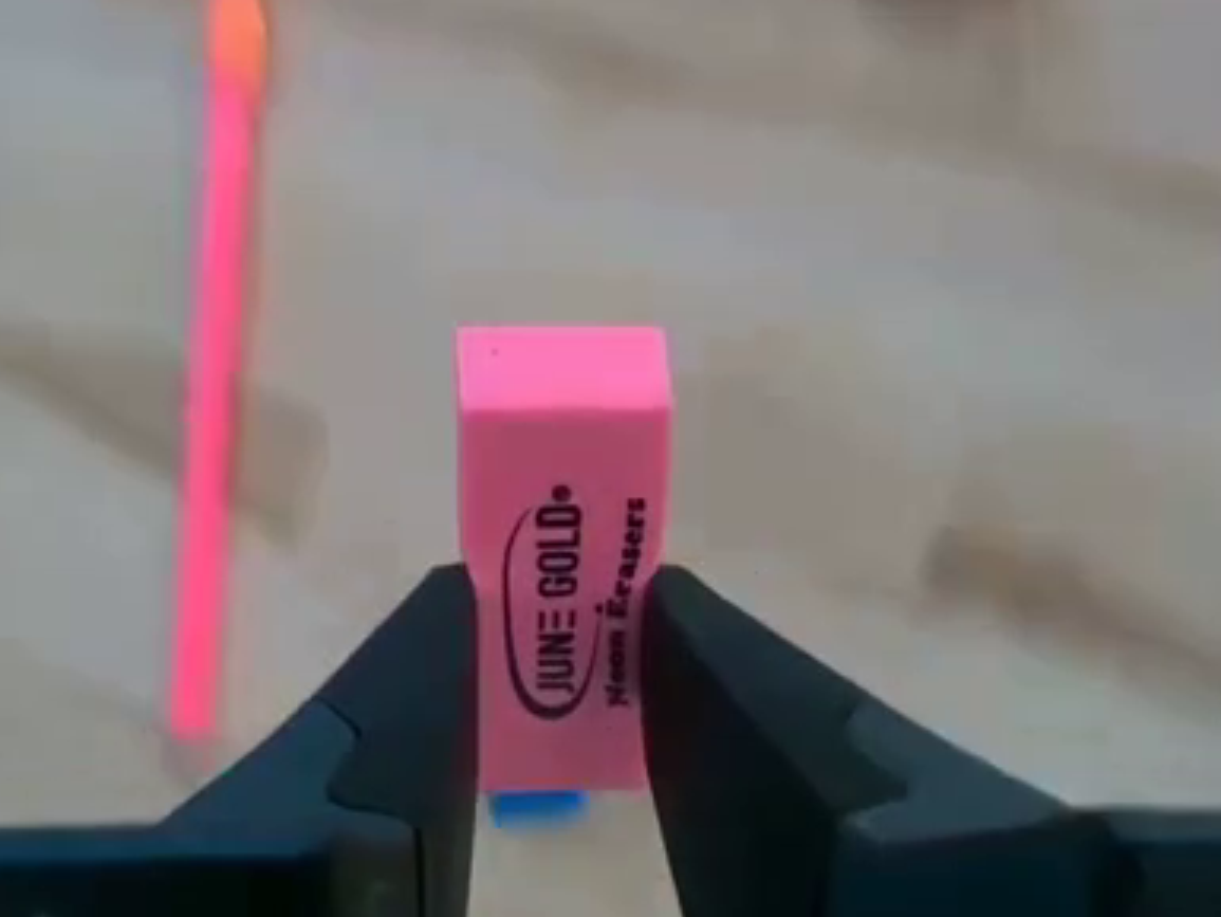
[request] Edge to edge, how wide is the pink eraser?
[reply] The estimated width of the pink eraser is 1.8 centimeters.
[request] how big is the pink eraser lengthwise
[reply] The object referred to as the pink eraser is roughly 4.7 centimeters long.
